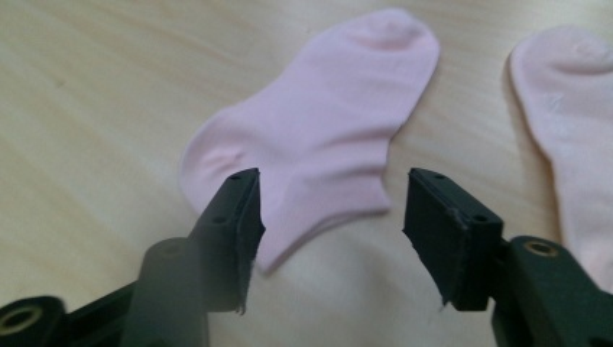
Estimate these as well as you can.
Estimate depth: the point at [441, 74]. I need it in cm. Return JSON.
Answer:
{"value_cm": 19.3}
How far from the camera would you say the point at [317, 45] is in cm? Return JSON.
Answer:
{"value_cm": 20.8}
Need depth of the point at [343, 88] from the camera. I need it in cm. Return JSON.
Answer:
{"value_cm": 18.7}
Estimate the real-world distance between the point at [441, 74] and the point at [446, 26]. I need it in cm. Return JSON.
Answer:
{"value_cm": 5.1}
Give me the depth of the point at [171, 16]. I need it in cm. Return JSON.
Answer:
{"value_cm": 22.9}
